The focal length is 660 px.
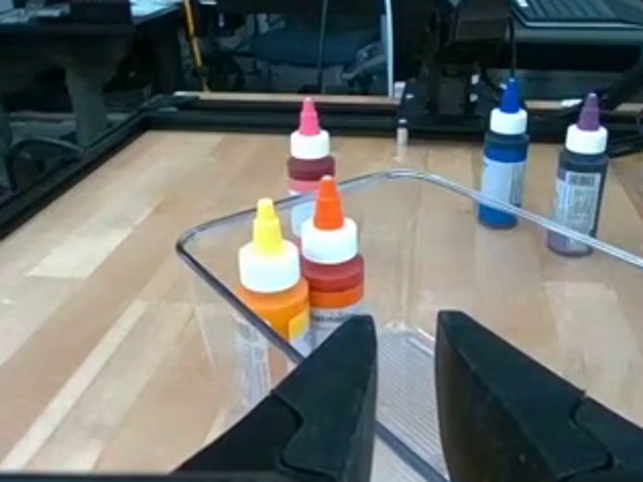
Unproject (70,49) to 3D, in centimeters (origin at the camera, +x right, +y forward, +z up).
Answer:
(-72.3, 191.6, 55.2)

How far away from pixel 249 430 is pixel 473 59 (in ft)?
2.258

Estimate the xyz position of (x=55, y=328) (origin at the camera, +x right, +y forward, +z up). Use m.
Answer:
(-0.168, 0.426, -0.056)

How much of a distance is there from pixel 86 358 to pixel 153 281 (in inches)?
3.62

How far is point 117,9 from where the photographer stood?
181.2cm

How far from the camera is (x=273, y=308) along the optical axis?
30.5cm

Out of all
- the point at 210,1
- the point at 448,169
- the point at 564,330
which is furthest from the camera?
the point at 210,1

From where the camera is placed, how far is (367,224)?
553mm

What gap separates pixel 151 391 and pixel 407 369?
0.144 meters

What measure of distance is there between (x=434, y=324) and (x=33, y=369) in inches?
9.51

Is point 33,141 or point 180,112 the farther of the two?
point 180,112

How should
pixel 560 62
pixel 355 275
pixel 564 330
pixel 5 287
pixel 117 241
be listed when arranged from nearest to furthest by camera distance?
pixel 355 275, pixel 564 330, pixel 5 287, pixel 117 241, pixel 560 62

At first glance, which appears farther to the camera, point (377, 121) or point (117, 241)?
point (377, 121)

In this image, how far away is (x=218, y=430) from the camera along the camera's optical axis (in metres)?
0.340

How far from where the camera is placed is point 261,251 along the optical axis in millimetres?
303

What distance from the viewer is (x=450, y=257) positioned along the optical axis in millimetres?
498

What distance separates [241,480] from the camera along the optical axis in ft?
0.117

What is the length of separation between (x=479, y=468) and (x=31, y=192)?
1.929 feet

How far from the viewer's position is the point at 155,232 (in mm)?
545

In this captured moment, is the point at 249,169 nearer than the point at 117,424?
No

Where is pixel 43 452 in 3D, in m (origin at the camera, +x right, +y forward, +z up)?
(-0.136, 0.329, -0.104)

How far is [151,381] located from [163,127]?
1.601 ft

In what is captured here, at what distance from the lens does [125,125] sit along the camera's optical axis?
77.0 cm
